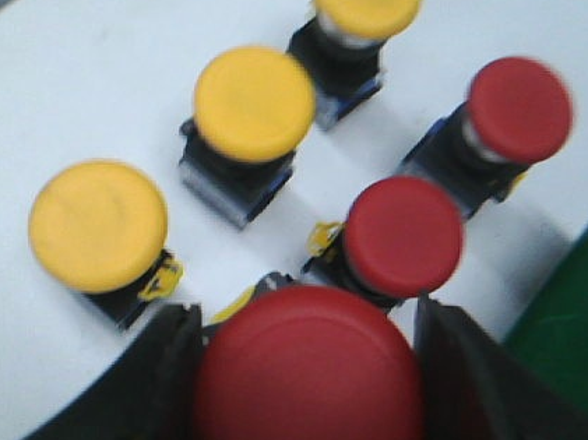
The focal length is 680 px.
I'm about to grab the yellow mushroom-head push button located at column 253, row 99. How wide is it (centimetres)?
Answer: The yellow mushroom-head push button located at column 253, row 99: about 3.3 cm.
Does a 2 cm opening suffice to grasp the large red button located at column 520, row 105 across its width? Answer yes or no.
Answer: no
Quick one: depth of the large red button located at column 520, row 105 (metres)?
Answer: Close to 0.232 m.
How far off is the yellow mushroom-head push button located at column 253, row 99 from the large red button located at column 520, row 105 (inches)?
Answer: The distance is about 3.6 in.
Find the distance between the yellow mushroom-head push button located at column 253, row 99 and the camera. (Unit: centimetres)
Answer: Around 21.4 cm.
